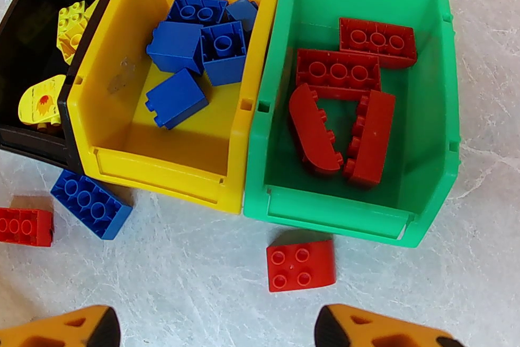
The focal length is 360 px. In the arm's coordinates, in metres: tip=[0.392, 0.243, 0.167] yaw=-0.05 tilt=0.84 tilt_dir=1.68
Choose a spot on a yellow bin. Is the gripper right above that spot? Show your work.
Yellow bin: at (114, 91)
Where the gripper would land: (251, 279)
Error right in the image ~ -0.093 m
Error up in the image ~ 0.135 m
Image right, in the arm's axes = (cos(yaw), sin(yaw)) = (cos(-0.05), sin(-0.05)) = (0.999, -0.050)
Image up, in the arm's axes = (-sin(yaw), cos(yaw)) = (0.050, 0.999)
Move = error right * image right + error up * image up = -0.093 * (0.999, -0.050) + 0.135 * (0.050, 0.999) = (-0.086, 0.140) m
Target = tip + move = (0.392, 0.243) + (-0.086, 0.140) = (0.306, 0.383) m
Length of the move = sqrt((-0.086)**2 + 0.140**2) = 0.164 m
Lined up (within 0.02 m)? 0.164 >= 0.02, so no
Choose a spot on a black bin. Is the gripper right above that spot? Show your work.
Black bin: at (22, 55)
Where the gripper would land: (251, 279)
Error right in the image ~ -0.204 m
Error up in the image ~ 0.191 m
Image right, in the arm's axes = (cos(yaw), sin(yaw)) = (cos(-0.05), sin(-0.05)) = (0.999, -0.050)
Image up, in the arm's axes = (-sin(yaw), cos(yaw)) = (0.050, 0.999)
Move = error right * image right + error up * image up = -0.204 * (0.999, -0.050) + 0.191 * (0.050, 0.999) = (-0.194, 0.201) m
Target = tip + move = (0.392, 0.243) + (-0.194, 0.201) = (0.198, 0.444) m
Length of the move = sqrt((-0.194)**2 + 0.201**2) = 0.279 m
Lined up (within 0.02 m)? 0.279 >= 0.02, so no
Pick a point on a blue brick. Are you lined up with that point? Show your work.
Blue brick: at (81, 194)
Where the gripper would land: (251, 279)
Error right in the image ~ -0.129 m
Error up in the image ~ 0.063 m
Image right, in the arm's axes = (cos(yaw), sin(yaw)) = (cos(-0.05), sin(-0.05)) = (0.999, -0.050)
Image up, in the arm's axes = (-sin(yaw), cos(yaw)) = (0.050, 0.999)
Move = error right * image right + error up * image up = -0.129 * (0.999, -0.050) + 0.063 * (0.050, 0.999) = (-0.126, 0.069) m
Target = tip + move = (0.392, 0.243) + (-0.126, 0.069) = (0.266, 0.312) m
Length of the move = sqrt((-0.126)**2 + 0.069**2) = 0.144 m
Lined up (within 0.02 m)? 0.144 >= 0.02, so no
